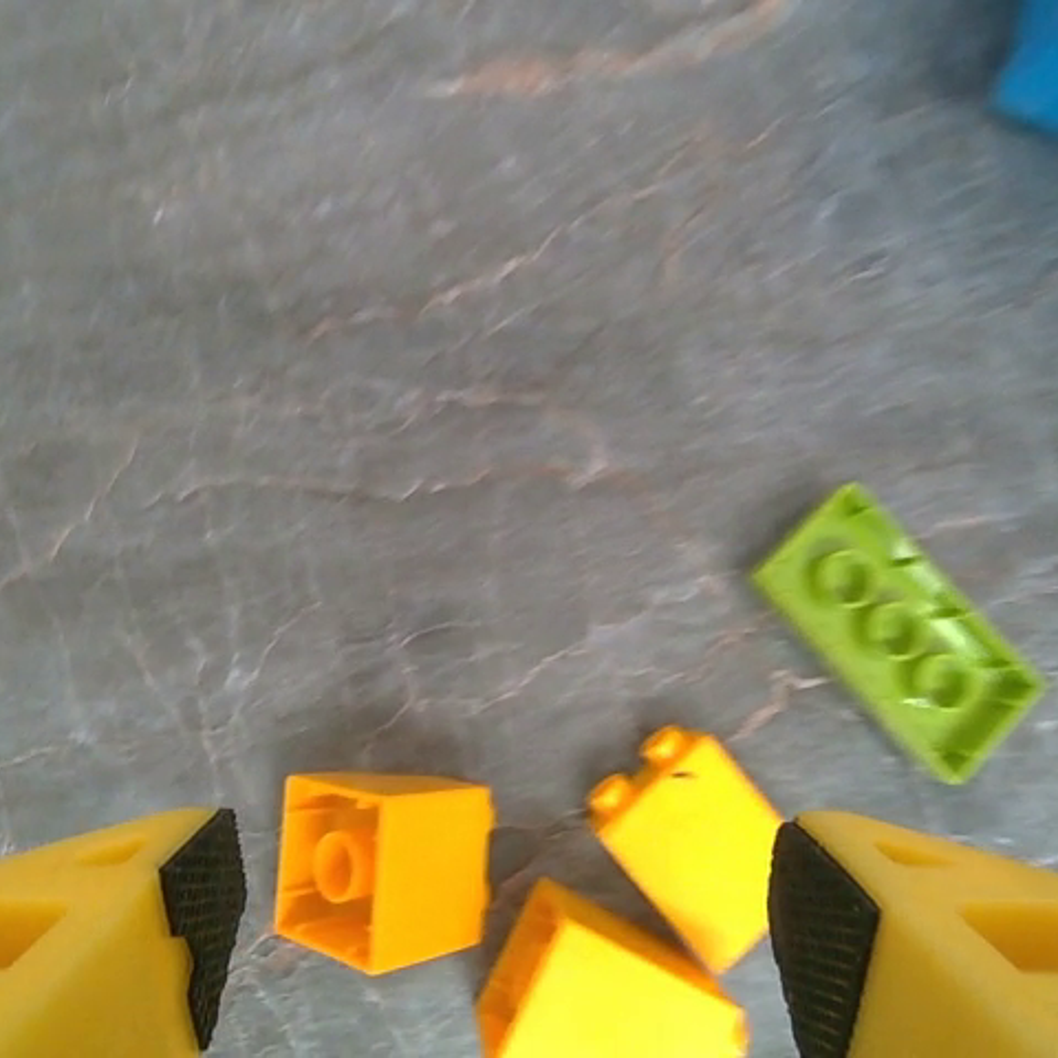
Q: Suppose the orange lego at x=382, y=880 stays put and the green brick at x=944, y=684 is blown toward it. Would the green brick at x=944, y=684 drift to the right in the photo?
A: no
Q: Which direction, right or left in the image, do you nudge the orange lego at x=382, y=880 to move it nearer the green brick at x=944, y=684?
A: right
